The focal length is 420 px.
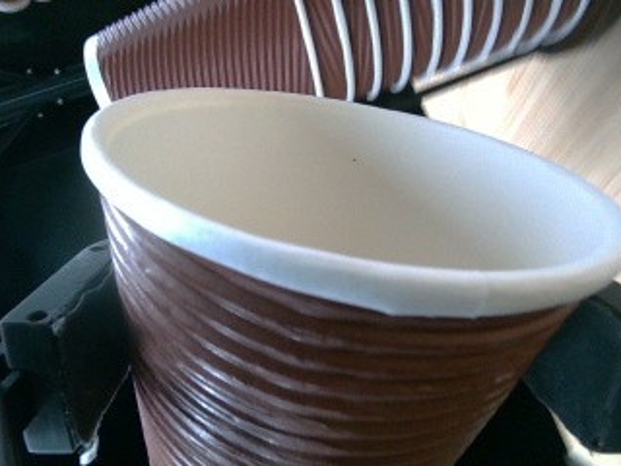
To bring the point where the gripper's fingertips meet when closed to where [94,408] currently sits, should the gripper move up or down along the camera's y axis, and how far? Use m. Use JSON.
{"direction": "down", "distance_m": 0.024}

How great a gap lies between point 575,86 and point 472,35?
0.088 metres

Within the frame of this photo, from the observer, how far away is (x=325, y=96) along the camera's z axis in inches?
8.27

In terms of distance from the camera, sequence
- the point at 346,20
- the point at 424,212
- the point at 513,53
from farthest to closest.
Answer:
1. the point at 513,53
2. the point at 346,20
3. the point at 424,212

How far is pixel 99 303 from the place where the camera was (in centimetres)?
7.0

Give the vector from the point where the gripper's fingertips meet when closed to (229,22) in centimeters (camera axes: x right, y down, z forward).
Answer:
(-3.8, -10.5, 8.1)

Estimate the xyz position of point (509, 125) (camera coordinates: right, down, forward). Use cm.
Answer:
(15.3, -8.3, 33.7)

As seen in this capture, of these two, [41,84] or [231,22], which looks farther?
[41,84]

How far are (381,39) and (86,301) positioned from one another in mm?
177

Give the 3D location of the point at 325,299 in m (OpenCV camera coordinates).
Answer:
(0.002, 0.008, 0.048)

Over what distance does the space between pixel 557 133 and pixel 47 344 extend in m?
0.305

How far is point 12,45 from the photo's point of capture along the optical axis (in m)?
1.025

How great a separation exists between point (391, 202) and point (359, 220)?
0.010 metres

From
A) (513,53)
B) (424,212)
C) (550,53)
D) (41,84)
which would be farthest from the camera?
(41,84)

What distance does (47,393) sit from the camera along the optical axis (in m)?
0.062

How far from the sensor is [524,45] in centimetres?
22.2

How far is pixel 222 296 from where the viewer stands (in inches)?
2.00

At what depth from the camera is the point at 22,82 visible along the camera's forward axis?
1.105 m

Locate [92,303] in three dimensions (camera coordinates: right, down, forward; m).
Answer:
(-0.037, 0.012, 0.068)

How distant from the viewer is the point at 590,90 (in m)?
0.240

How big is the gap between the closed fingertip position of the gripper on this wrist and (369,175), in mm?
31

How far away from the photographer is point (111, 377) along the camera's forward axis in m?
0.075

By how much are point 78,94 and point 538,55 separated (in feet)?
4.021

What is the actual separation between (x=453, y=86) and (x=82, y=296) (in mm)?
229

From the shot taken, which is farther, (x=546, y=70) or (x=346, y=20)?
(x=546, y=70)

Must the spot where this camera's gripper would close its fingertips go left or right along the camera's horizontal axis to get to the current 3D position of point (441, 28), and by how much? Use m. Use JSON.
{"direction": "right", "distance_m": 0.059}

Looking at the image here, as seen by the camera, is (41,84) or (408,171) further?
(41,84)
